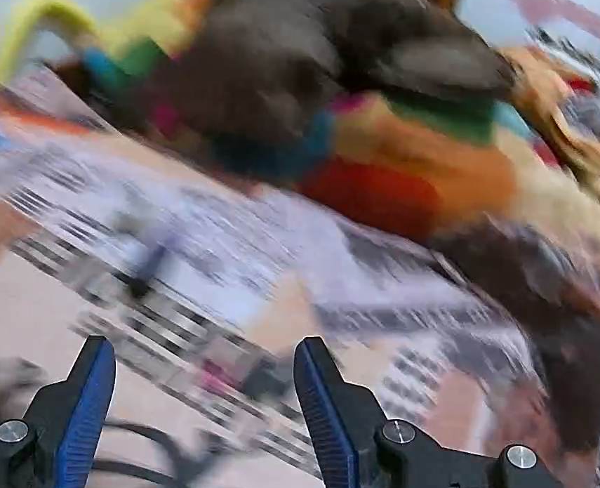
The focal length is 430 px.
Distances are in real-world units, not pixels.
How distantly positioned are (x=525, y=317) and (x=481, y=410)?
0.19 metres

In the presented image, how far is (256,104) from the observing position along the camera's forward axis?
1.458 feet

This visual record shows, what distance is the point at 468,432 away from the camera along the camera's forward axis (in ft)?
0.97

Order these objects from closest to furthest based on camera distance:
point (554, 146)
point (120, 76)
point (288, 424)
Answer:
point (288, 424) < point (554, 146) < point (120, 76)

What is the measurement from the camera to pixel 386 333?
353 mm

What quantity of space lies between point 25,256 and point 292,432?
27.5 cm

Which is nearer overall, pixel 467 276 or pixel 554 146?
pixel 467 276

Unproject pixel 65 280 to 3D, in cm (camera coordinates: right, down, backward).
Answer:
(-19.3, 3.1, -32.1)

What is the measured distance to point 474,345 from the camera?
36.2 centimetres

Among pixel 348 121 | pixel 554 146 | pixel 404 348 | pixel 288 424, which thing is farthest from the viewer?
pixel 554 146

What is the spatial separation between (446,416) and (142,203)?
1.134ft

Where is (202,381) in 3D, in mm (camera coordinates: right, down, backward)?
(-65, 96, -285)

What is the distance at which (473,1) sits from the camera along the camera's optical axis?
1697mm

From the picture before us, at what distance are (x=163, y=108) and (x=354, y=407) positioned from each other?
0.66 m

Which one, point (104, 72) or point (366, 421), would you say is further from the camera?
point (104, 72)

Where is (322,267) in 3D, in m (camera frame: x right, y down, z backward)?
(0.021, 0.022, -0.398)

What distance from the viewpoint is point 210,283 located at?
0.36 meters

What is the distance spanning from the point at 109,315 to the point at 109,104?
55.4 cm

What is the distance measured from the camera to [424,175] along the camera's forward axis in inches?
19.87

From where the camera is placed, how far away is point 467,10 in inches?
68.22

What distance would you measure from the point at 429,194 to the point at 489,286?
127mm

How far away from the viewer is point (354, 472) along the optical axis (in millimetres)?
68
